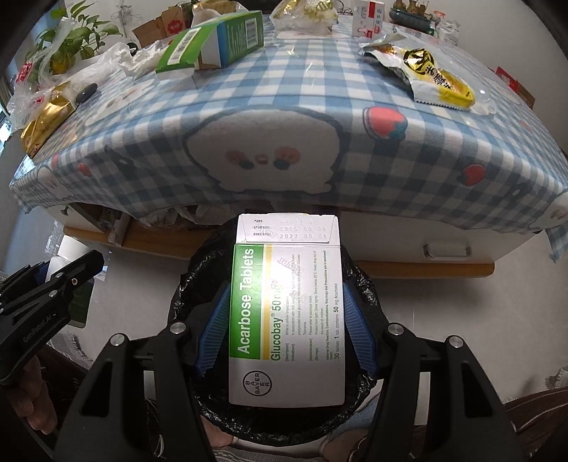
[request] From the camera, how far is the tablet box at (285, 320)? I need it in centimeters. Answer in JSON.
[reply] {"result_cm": 10.5}
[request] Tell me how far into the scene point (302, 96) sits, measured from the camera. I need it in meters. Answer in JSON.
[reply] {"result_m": 0.111}
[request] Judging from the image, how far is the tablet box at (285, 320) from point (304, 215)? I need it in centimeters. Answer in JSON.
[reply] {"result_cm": 6.1}
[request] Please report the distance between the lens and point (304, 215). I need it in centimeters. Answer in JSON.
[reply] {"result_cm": 13.1}
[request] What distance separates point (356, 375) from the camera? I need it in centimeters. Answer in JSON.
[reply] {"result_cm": 22.1}
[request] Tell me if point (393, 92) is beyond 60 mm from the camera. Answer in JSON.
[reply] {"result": true}
